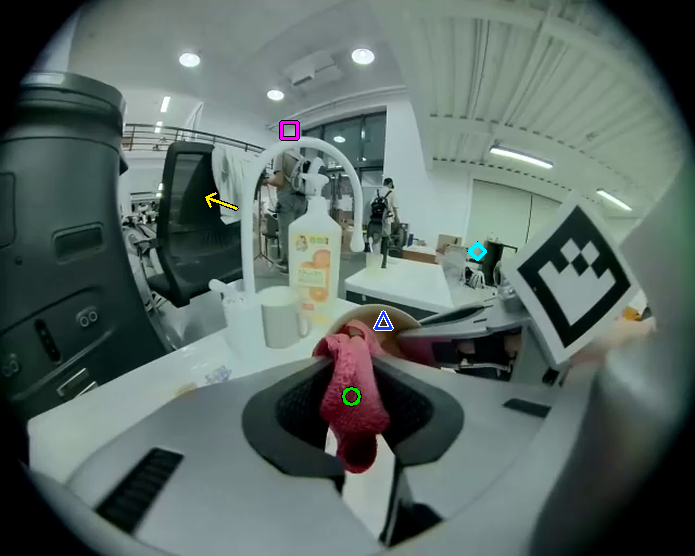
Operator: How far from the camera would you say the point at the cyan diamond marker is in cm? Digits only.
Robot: 375.1
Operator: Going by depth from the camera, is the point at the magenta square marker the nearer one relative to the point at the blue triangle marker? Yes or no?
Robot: no
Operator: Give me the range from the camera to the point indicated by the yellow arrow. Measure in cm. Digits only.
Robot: 49.9
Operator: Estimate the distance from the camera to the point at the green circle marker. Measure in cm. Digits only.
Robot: 7.7
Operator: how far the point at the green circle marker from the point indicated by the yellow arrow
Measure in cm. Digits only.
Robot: 80.1
